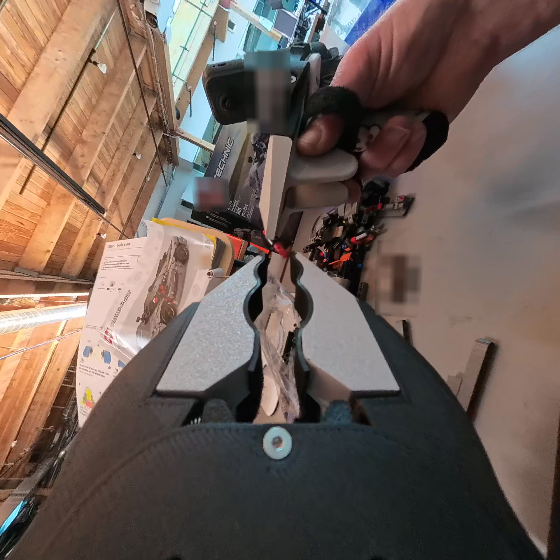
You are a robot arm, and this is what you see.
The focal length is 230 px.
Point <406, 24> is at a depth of 0.138 m.
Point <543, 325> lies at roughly 0.139 m from the camera.
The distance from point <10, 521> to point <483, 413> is 7.703 m.
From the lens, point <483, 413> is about 0.151 m away.
